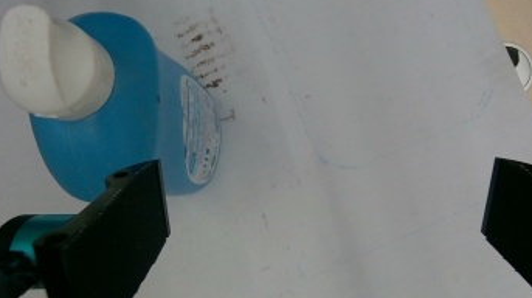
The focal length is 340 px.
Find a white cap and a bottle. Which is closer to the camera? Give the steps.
White cap: pixel (56, 72), depth ~ 10.5 cm
Bottle: pixel (118, 104), depth ~ 12.8 cm
Compare the depths: 10.5 < 12.8
Closer: white cap
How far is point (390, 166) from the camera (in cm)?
29.8
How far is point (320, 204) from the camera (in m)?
0.29
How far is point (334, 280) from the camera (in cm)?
28.9
